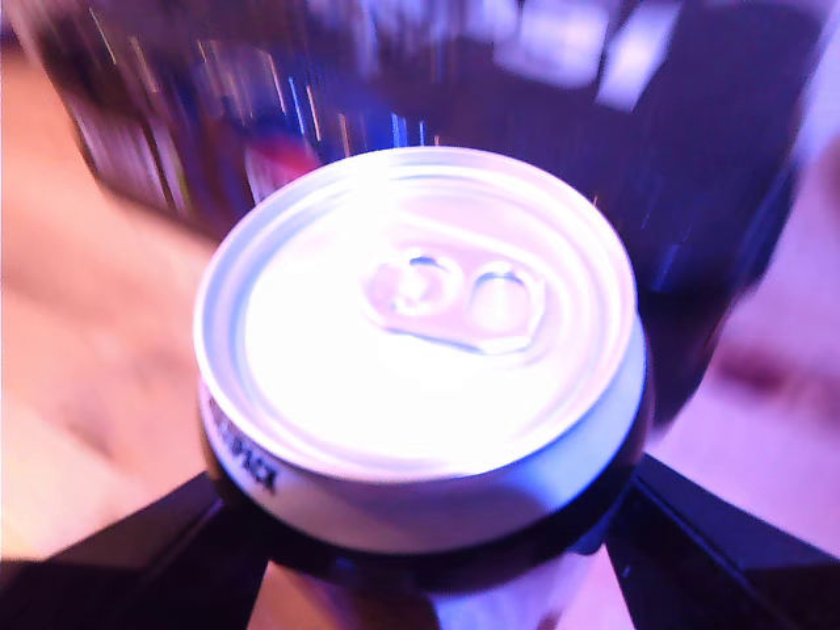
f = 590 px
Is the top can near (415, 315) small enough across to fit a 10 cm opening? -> Yes
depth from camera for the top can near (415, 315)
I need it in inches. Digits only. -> 3.3
